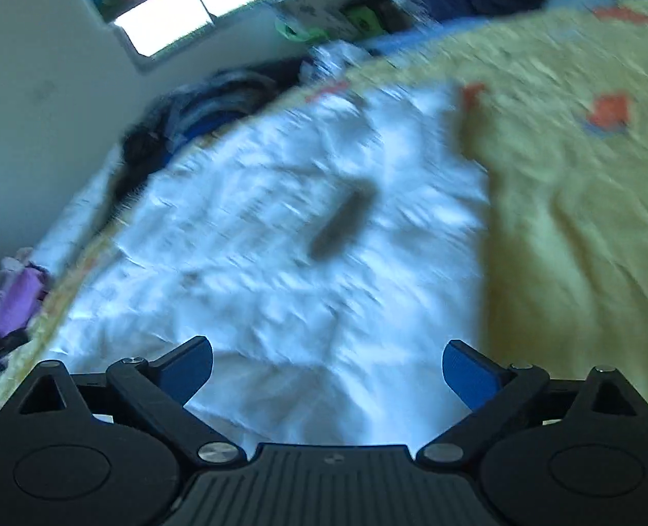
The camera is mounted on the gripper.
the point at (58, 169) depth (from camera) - 68 inches
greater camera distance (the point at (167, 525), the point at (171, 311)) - The point at (171, 311)
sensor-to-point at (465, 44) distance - 22 inches
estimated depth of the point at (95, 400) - 3 inches
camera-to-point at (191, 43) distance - 76 inches
